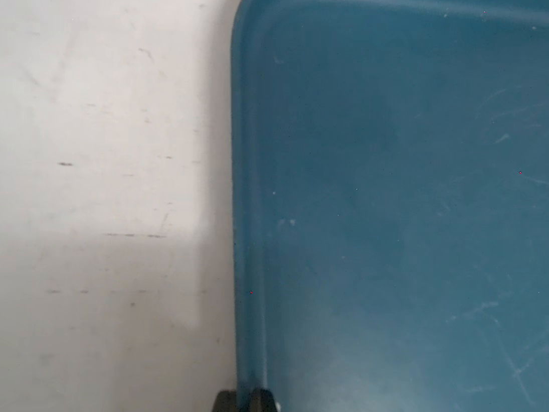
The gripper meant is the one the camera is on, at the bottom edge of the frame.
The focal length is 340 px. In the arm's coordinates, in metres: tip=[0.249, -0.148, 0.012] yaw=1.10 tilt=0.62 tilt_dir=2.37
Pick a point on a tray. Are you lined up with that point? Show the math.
Tray: at (485, 126)
Going straight down, the gripper lands at: (250, 403)
Gap right in the image ≈ 0.084 m
Gap up in the image ≈ 0.080 m
Image right, in the arm's axes = (cos(yaw), sin(yaw)) = (cos(1.10), sin(1.10)) = (0.454, 0.891)
Image up, in the arm's axes = (-sin(yaw), cos(yaw)) = (-0.891, 0.454)
Move = gap right × image right + gap up × image up = 0.084 × (0.454, 0.891) + 0.080 × (-0.891, 0.454) = (-0.033, 0.111) m
Goal = tip + move = (0.249, -0.148) + (-0.033, 0.111) = (0.216, -0.037) m
Length of the move = √((-0.033)² + 0.111²) = 0.116 m
Lined up (within 0.02 m)? 0.116 ≥ 0.02, so no
